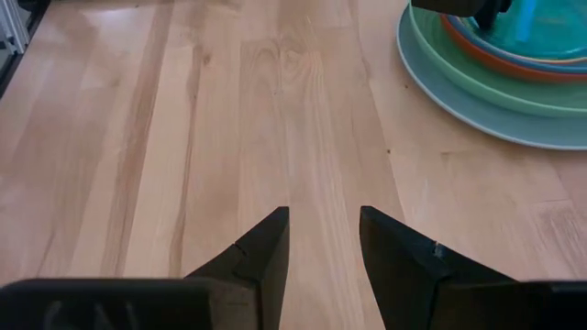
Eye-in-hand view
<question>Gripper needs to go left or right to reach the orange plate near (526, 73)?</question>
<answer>right</answer>
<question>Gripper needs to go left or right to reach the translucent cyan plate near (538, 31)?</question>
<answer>right</answer>
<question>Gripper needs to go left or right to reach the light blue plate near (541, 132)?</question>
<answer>right</answer>
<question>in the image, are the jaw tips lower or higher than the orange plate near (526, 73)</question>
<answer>lower</answer>
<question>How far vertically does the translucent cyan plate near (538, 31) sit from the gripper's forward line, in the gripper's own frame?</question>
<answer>up by 3.1 inches</answer>
